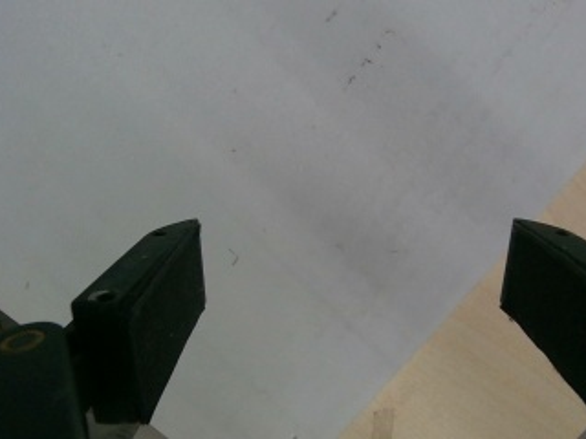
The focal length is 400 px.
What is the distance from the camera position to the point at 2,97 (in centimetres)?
20.4

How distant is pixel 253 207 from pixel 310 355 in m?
0.082

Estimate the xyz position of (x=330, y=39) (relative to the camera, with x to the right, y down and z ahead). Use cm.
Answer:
(1.8, -8.7, 19.1)

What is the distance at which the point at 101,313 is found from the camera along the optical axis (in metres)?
0.065

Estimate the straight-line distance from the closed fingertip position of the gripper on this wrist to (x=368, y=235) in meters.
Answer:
0.089

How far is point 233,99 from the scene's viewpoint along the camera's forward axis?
7.74 inches

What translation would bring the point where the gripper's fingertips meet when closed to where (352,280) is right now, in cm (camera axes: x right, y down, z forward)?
(1.5, 2.5, 8.9)

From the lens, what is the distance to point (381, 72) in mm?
190

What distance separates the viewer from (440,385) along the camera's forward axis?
0.223m

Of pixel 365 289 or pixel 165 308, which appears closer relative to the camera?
pixel 165 308

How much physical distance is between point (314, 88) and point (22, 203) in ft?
0.519

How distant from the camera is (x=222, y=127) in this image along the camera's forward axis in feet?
0.650

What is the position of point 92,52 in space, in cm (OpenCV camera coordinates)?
(-9.8, -8.2, 19.9)

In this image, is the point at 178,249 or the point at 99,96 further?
the point at 99,96

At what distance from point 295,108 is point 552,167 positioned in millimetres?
130

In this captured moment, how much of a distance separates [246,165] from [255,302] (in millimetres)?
70

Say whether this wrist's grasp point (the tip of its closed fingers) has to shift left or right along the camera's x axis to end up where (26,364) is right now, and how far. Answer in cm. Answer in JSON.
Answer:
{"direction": "left", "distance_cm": 5.4}

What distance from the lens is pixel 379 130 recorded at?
0.193m

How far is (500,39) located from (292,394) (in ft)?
0.676

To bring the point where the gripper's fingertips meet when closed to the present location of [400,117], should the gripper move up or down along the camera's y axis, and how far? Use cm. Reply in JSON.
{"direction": "up", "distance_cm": 5.6}

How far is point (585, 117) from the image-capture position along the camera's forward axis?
18.5 cm

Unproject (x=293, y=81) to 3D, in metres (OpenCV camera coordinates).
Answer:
(0.001, -0.067, 0.194)

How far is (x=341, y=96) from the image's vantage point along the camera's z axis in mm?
193

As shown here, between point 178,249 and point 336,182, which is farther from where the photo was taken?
point 336,182

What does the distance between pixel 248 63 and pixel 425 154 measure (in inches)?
3.84
